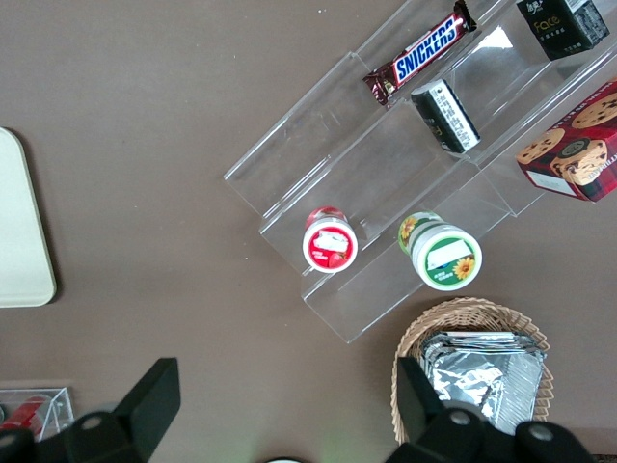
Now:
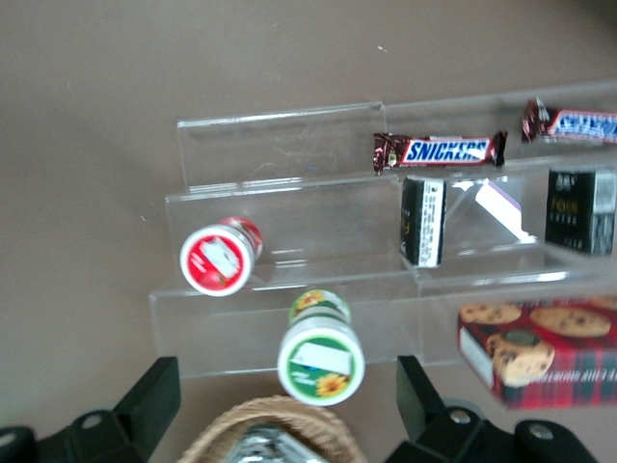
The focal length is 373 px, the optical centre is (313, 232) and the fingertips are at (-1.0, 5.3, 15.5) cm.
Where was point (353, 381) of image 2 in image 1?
[476, 255]
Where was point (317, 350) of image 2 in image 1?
[440, 252]
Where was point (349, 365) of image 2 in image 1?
[467, 246]
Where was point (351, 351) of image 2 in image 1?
[462, 237]
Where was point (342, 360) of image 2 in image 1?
[460, 246]
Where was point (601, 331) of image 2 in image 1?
out of view
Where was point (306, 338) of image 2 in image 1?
[427, 250]
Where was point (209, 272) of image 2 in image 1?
[331, 256]
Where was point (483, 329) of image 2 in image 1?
[543, 160]
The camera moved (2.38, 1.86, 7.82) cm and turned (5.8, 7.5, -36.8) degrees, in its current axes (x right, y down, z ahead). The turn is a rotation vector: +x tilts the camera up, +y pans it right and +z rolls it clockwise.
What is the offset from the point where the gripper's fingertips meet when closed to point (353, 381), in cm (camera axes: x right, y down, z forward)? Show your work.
Match in image 1: (476, 255)
Lens distortion: small
Corrected for the turn = (476, 255) rotated by (-5.8, -7.5, 36.8) degrees = (371, 366)
Disparity in x = 371 - 353 = 18 px
Pixels from centre = 371 - 313 = 58 px
Depth = (focal length * move right - pixels from centre * move ahead) / disparity = (373 * 2.38 - 58 * 7.82) / 18 = (887.74 - 453.56) / 18 = 434.18 / 18 = 24.1 cm
Right of the camera = (x - centre x) * depth / focal length = (353 - 313) * 24.1 / 373 = 2.6 cm
Down from the camera = (y - centre y) * depth / focal length = (381 - 232) * 24.1 / 373 = 9.6 cm
Offset = (right, down, depth) - fingertips = (2.6, 9.6, 24.1) - (-1.0, 5.3, 15.5) = (3.6, 4.3, 8.6) cm
Between the fingers? no
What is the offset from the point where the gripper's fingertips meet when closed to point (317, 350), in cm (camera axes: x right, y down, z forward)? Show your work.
Match in image 1: (440, 252)
Lens distortion: small
Corrected for the turn = (440, 252) rotated by (-5.8, -7.5, 36.8) degrees = (345, 343)
Disparity in x = 345 - 317 = 28 px
Pixels from centre = 345 - 313 = 32 px
Depth = (focal length * move right - pixels from centre * move ahead) / disparity = (373 * 2.38 - 32 * 7.82) / 28 = (887.74 - 250.24) / 28 = 637.5 / 28 = 22.8 cm
Right of the camera = (x - centre x) * depth / focal length = (317 - 313) * 22.8 / 373 = 0.2 cm
Down from the camera = (y - centre y) * depth / focal length = (350 - 232) * 22.8 / 373 = 7.2 cm
Offset = (right, down, depth) - fingertips = (0.2, 7.2, 22.8) - (-1.0, 5.3, 15.5) = (1.2, 1.9, 7.3) cm
Between the fingers? no
